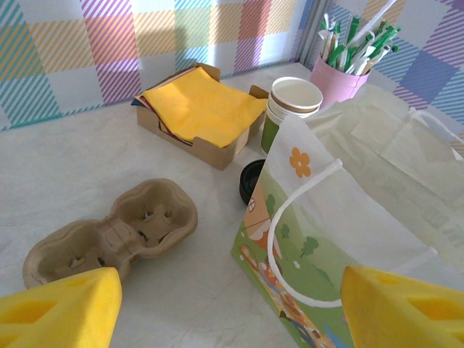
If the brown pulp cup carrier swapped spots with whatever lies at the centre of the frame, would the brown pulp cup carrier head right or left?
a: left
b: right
b
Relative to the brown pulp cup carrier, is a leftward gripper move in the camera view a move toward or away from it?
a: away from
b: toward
b
